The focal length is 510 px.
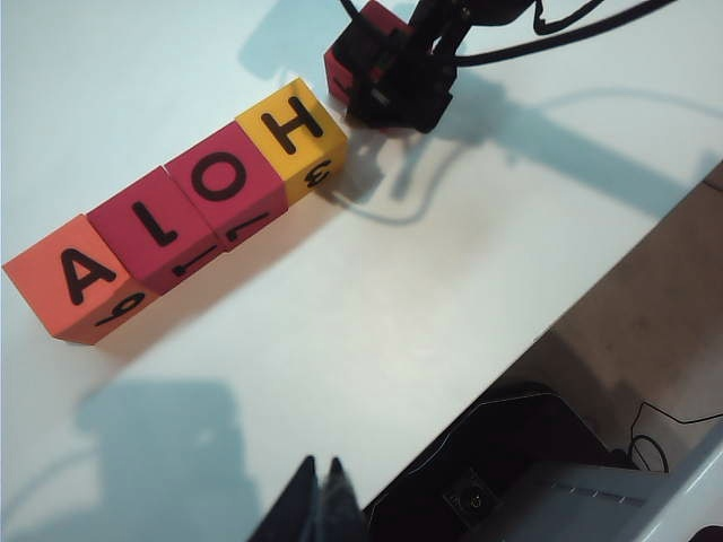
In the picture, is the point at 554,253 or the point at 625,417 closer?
the point at 554,253

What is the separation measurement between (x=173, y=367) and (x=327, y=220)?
13.9 centimetres

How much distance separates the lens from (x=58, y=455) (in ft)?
1.022

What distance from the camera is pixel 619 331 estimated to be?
3.754 feet

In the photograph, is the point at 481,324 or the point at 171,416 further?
the point at 481,324

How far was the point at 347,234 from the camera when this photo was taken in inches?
14.05

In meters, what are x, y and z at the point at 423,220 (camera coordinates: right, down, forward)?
(0.037, -0.037, 0.364)

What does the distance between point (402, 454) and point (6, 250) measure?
0.288 metres

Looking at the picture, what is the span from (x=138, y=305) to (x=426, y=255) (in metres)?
0.189

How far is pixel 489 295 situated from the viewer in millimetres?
358

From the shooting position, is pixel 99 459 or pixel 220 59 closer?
pixel 99 459

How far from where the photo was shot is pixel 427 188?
370 mm

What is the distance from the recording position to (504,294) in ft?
1.180

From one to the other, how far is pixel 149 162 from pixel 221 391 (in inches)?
6.44

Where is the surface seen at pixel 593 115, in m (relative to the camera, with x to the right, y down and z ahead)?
(0.170, -0.120, 0.395)

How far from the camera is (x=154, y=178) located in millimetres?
286

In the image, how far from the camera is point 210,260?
0.335 metres

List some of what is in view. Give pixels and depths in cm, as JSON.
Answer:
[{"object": "orange block", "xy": [70, 278], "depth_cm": 27.8}, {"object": "yellow block", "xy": [293, 123], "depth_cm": 29.7}, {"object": "pink block", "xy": [153, 225], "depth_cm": 28.1}]
